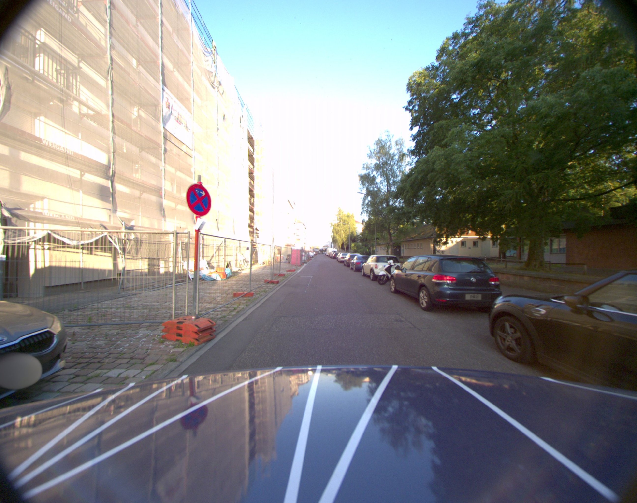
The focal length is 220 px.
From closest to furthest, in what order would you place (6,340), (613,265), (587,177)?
(6,340)
(587,177)
(613,265)

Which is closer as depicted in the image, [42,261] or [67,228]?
[67,228]

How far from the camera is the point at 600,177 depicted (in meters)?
12.5

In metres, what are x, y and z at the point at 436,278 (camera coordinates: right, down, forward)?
(2.84, 0.59, 5.46)

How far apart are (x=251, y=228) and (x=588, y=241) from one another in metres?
30.8

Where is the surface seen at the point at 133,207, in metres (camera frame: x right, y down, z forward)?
(-7.35, -1.83, 8.82)

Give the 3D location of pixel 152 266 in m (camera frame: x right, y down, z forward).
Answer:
(-9.38, 0.70, 12.51)

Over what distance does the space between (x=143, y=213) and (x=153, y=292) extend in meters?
4.75

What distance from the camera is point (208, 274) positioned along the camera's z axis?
40.0 ft

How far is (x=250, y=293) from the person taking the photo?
935 centimetres

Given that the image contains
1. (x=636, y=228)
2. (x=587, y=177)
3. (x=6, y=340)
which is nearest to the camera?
(x=6, y=340)

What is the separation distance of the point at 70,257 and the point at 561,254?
32.4 m

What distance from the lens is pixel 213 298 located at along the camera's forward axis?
326 inches

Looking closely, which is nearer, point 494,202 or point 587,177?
point 494,202

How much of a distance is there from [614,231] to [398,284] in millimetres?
20228

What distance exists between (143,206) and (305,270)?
13103mm

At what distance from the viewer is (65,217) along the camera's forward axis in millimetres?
7756

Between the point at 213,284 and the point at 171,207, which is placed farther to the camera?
the point at 171,207

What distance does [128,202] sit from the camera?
10259mm

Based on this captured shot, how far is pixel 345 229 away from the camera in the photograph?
76.4 metres

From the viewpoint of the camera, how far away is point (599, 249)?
16774mm

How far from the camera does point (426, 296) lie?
5.66m

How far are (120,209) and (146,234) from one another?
2117 mm
